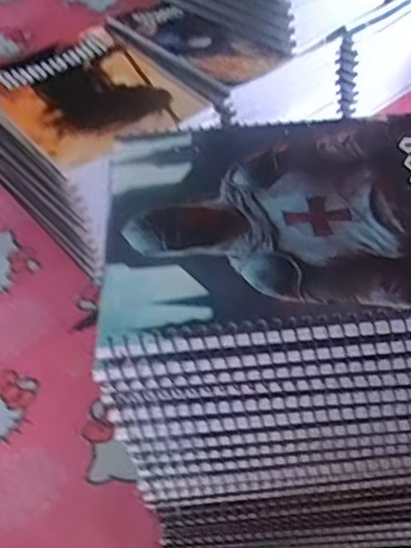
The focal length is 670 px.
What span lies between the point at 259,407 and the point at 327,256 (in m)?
0.077

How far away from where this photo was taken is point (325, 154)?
1.172ft

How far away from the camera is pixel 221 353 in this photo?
0.280 meters

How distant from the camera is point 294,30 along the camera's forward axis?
65.6 centimetres

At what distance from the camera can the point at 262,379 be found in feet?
0.963

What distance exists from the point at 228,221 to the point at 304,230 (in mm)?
38

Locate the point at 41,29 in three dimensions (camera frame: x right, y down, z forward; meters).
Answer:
(-0.228, -0.342, 1.023)

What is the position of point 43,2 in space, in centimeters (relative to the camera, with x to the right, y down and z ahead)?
(-23.4, -39.5, 106.8)

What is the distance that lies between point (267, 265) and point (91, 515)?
0.267m

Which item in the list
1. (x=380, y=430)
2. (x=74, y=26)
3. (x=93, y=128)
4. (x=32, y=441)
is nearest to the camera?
(x=380, y=430)

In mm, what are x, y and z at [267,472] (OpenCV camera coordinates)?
(33, 105, 345)

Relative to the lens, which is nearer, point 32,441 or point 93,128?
point 32,441

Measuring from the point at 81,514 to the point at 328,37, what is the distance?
50.6 centimetres

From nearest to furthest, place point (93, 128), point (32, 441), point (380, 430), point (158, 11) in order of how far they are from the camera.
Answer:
1. point (380, 430)
2. point (32, 441)
3. point (93, 128)
4. point (158, 11)

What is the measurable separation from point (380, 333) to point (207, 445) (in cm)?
10.7

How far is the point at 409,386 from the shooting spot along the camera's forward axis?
0.299 metres

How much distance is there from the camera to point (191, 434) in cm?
32.1

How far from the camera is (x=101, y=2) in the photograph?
1064 millimetres

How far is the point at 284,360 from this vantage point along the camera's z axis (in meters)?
0.284

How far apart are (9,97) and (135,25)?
0.169m

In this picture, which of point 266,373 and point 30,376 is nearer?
point 266,373

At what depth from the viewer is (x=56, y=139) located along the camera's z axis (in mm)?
599

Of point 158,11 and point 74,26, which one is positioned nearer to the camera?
point 158,11
